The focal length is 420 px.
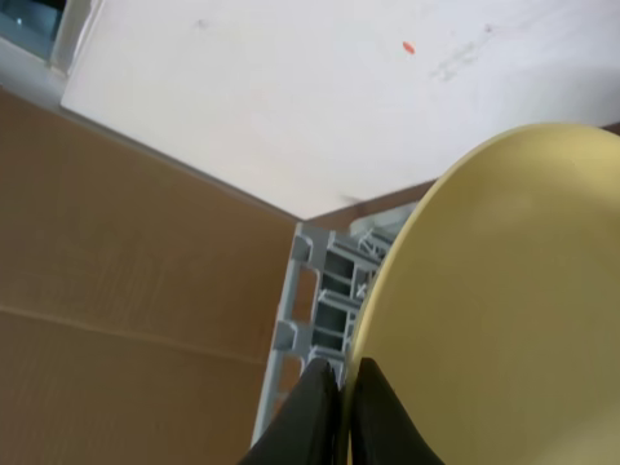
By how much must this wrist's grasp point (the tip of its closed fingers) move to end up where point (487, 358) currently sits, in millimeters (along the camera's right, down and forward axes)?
(51, 6, 34)

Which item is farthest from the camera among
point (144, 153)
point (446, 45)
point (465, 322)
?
point (144, 153)

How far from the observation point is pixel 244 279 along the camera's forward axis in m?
0.581

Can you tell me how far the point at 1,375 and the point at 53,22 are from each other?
1.166 feet

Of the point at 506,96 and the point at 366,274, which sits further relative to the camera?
the point at 366,274

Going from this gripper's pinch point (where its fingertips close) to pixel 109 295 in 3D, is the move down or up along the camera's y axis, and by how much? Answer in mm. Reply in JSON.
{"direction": "down", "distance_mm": 36}

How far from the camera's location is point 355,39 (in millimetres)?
310

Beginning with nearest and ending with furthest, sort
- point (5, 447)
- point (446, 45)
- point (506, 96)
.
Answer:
point (446, 45), point (506, 96), point (5, 447)

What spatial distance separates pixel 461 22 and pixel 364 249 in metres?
0.255

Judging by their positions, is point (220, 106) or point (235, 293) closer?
point (220, 106)

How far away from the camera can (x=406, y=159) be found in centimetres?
43.8

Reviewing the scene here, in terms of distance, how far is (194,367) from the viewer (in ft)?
1.717

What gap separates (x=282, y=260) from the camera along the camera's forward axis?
0.622 meters

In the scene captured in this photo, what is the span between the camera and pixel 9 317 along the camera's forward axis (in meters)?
0.422

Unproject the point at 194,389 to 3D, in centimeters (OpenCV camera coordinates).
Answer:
(-14.0, 19.2, 52.0)

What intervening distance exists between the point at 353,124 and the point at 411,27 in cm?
12.6

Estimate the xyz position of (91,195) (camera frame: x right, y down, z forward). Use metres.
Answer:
(-0.242, -0.041, 0.480)

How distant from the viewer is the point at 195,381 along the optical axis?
0.522 meters

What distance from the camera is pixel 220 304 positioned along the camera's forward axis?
1.821 ft

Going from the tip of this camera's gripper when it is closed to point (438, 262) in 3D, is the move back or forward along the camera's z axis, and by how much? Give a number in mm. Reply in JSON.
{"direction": "forward", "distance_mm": 29}

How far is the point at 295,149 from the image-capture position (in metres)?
0.468

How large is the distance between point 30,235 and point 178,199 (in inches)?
6.34

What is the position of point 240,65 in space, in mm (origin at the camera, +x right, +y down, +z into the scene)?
(-59, -144, 364)

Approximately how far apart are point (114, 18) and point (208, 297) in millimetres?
326

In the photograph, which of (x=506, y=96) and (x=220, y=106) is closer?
(x=506, y=96)

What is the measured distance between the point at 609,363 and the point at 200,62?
14.28 inches

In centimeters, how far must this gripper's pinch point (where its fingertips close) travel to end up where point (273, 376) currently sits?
33.0
